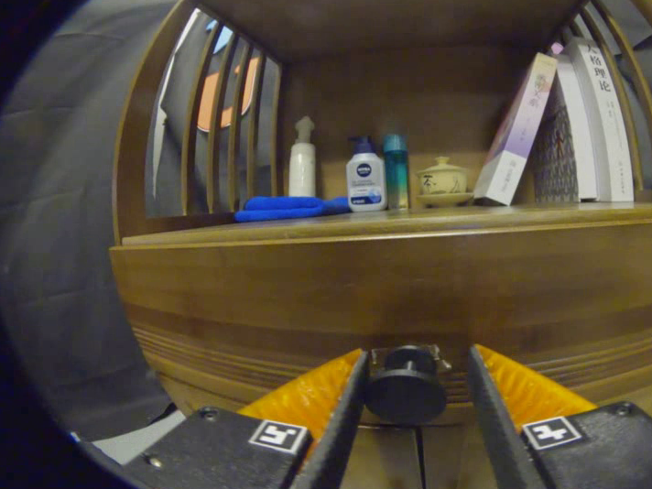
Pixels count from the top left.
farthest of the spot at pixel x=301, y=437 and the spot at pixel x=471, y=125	spot at pixel x=471, y=125
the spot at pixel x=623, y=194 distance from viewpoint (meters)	0.194
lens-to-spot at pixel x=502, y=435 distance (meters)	0.060
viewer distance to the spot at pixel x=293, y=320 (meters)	0.163
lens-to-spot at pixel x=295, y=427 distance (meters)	0.076
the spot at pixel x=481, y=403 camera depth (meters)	0.091
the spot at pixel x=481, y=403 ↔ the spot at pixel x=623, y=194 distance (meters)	0.315
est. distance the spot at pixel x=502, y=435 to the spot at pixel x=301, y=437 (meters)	0.061
